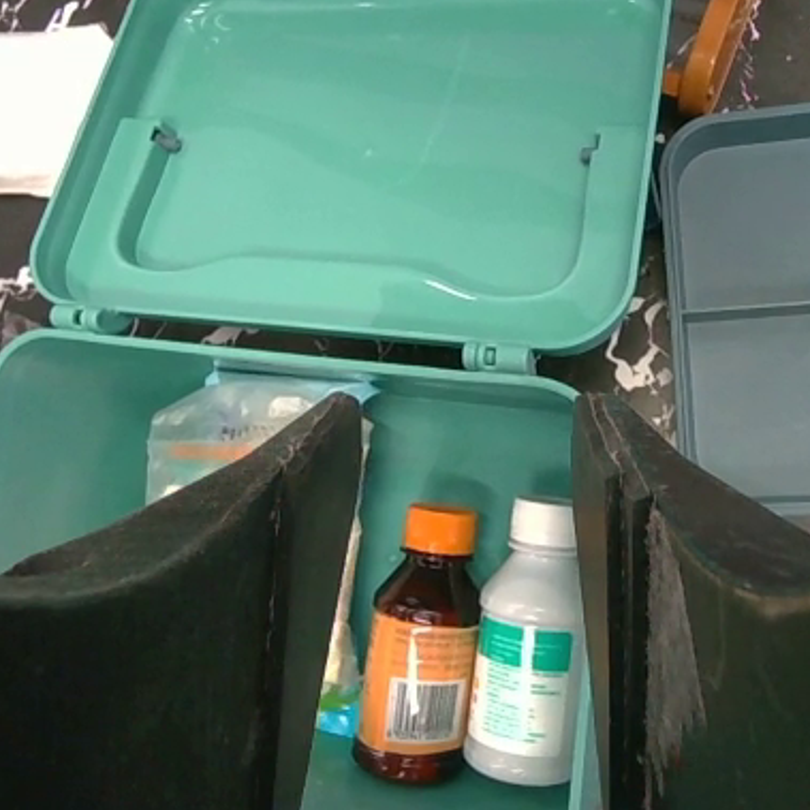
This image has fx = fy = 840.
Query: To widen the gripper's gap from the brown bottle at pixel (419, 652), is a move to the left or to the right needed?
Result: Right
Query: With respect to the image's vertical axis, is the orange cap at pixel (434, 528) displaced down or up from the brown bottle at pixel (419, 652)?
Result: Up
Query: What camera-frame translation would place the orange cap at pixel (434, 528) exactly where the white bottle at pixel (531, 657) is (left/right, up/down, forward/back)?
Result: 37 mm right; 40 mm down; 24 mm back
